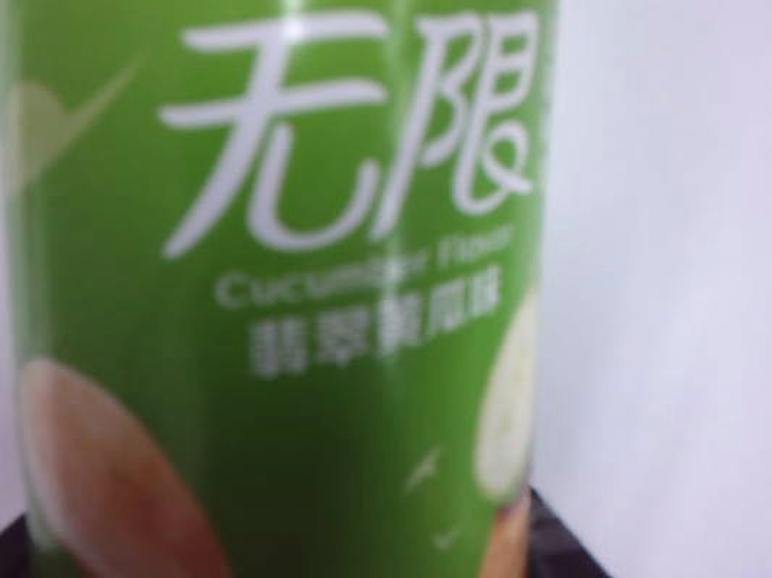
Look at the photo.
<question>Is the tub located at (277, 173) positioned less than 2cm from the arm's fingertips? (Y/N)</question>
<answer>N</answer>
